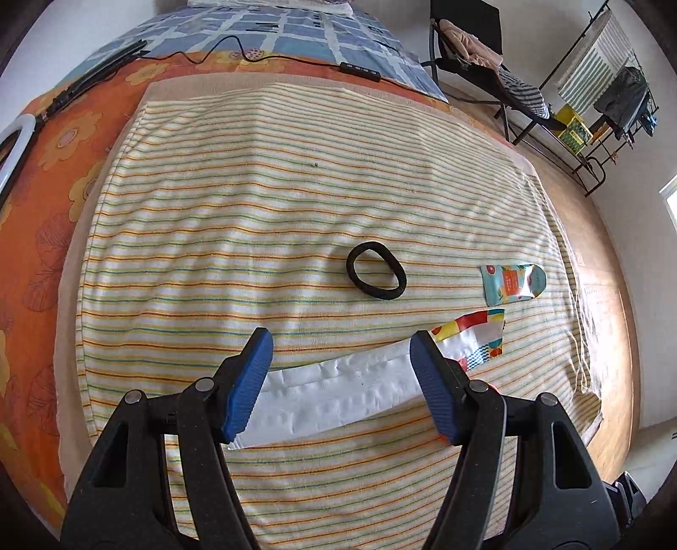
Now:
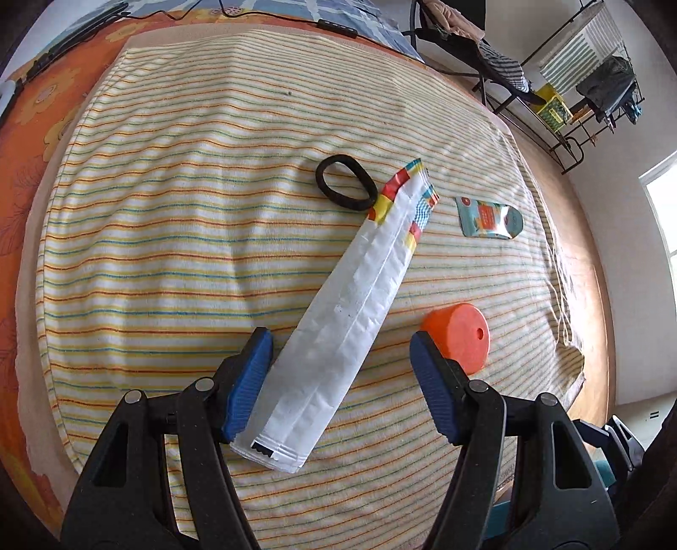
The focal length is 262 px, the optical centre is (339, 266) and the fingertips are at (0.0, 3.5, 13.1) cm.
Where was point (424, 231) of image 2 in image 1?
[449, 309]
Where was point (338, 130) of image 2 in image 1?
[366, 206]
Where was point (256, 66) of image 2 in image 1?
[281, 132]
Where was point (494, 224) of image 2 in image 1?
[518, 288]
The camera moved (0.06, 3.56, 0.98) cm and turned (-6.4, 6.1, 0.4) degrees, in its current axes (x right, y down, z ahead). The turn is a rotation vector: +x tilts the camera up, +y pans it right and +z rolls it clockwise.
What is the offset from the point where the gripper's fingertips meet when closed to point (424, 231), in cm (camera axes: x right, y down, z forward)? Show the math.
Match in image 1: (449, 309)
Lens distortion: too large to triangulate
Estimated depth ≈ 17.7 cm
Right of the camera ≈ 6.0 cm
Down from the camera ≈ -2.5 cm
Offset = (right, down, depth) - fingertips = (6.0, -2.5, 17.7) - (0.0, 3.5, 13.1) = (6.0, -6.0, 4.6) cm
Would closing now pinch that exact spot? no
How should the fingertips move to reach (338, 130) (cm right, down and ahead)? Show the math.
Match in image 1: (366, 206)
Lens distortion: too large to triangulate
Estimated depth ≈ 17.4 cm
Right of the camera ≈ 0.0 cm
Down from the camera ≈ -10.0 cm
Offset = (right, down, depth) - fingertips = (0.0, -10.0, 17.4) - (0.0, 3.5, 13.1) = (0.0, -13.5, 4.3) cm
Would closing now pinch that exact spot? no
